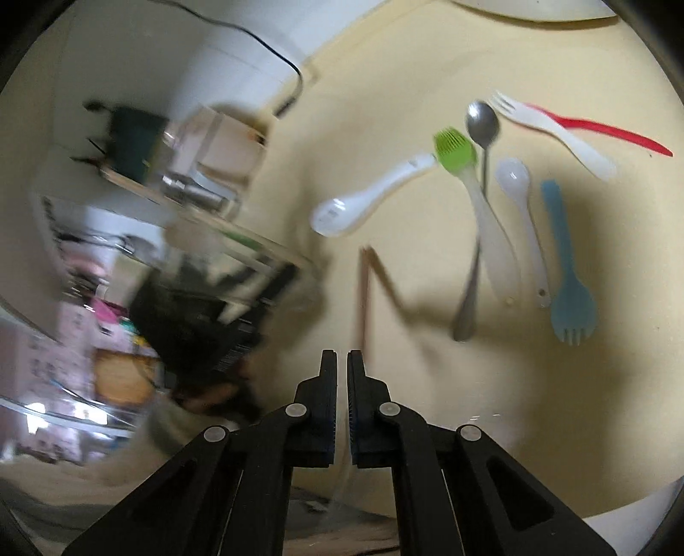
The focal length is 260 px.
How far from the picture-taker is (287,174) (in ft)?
1.28

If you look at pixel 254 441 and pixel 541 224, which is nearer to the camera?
pixel 254 441

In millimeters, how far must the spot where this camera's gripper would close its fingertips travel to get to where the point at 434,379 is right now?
76

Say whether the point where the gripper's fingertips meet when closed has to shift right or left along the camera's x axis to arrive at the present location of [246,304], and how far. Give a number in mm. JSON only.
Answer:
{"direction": "left", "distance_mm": 85}

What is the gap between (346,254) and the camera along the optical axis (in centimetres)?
25.0

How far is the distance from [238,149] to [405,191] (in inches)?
17.02

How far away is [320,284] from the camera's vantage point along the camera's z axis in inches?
10.64

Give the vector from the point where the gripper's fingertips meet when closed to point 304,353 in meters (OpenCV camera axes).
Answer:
(-0.036, 0.026, 0.137)

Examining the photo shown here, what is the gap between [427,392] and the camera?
16.4 cm

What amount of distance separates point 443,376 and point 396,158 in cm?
19.8

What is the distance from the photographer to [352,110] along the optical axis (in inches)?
11.75

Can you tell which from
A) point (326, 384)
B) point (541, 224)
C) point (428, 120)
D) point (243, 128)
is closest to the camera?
point (326, 384)

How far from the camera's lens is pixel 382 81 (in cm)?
26.8

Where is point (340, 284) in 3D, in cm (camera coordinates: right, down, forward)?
(0.2, -0.8, 24.8)

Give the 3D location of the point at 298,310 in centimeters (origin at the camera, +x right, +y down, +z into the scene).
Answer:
(-4.3, 2.0, 28.5)

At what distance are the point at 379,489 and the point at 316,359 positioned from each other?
0.14 m

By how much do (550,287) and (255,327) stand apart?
216mm

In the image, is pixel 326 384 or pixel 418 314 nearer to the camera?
pixel 326 384

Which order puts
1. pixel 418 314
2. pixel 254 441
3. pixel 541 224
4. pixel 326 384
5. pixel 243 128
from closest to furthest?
1. pixel 254 441
2. pixel 326 384
3. pixel 541 224
4. pixel 418 314
5. pixel 243 128

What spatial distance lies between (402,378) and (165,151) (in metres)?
0.63

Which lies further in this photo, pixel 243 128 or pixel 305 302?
pixel 243 128

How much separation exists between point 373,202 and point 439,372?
6.36 inches

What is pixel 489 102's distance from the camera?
6.16 inches

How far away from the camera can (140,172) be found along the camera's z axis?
505mm

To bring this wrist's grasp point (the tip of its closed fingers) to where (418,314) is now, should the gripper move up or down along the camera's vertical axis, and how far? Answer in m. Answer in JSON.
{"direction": "up", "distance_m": 0.021}

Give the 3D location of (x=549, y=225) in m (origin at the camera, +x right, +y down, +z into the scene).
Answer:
(0.133, -0.042, 0.121)

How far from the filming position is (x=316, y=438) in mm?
68
